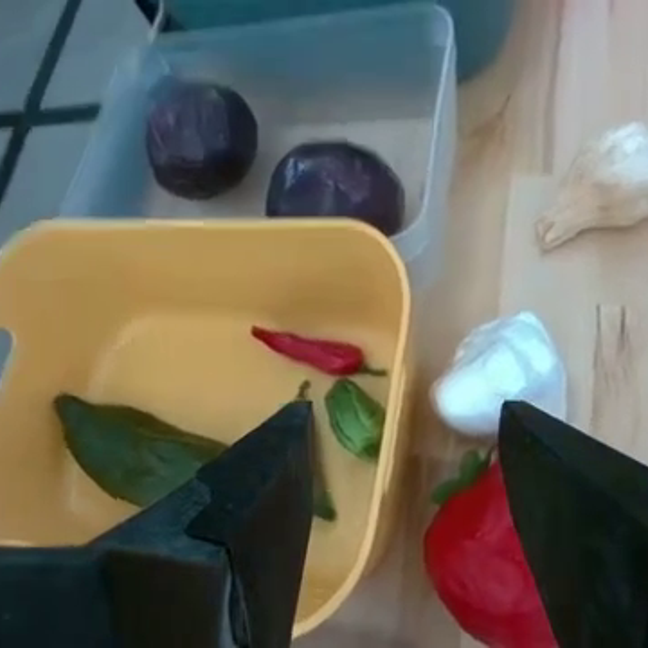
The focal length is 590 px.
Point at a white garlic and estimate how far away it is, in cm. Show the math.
Position in the image: (621, 182)
Opposite edges: (589, 142), (616, 226)
Size in the image = sqrt((616 - 589)**2 + (226 - 142)**2) = 88 px
Actual size ~ 3.9 cm
Depth = focal length * actual size / size in the image = 590 * 3.9 / 88 = 26.1 cm
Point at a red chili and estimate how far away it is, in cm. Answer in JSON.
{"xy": [333, 357], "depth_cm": 27.9}
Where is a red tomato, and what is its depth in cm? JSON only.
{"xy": [474, 551], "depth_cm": 18.5}
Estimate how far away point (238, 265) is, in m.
0.264
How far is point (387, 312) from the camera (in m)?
0.263
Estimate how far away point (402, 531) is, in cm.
25.2
